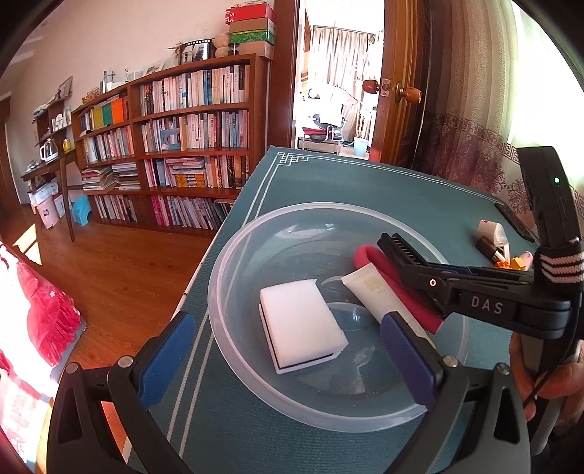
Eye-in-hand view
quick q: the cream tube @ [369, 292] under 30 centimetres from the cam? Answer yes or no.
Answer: Yes
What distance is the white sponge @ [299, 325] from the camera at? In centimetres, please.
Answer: 13.9 centimetres
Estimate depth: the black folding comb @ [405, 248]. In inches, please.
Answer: 7.4 inches
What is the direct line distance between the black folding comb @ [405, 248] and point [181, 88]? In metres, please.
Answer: 1.314 metres
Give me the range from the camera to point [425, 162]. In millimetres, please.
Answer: 817 millimetres
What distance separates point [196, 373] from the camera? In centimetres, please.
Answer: 13.8 centimetres
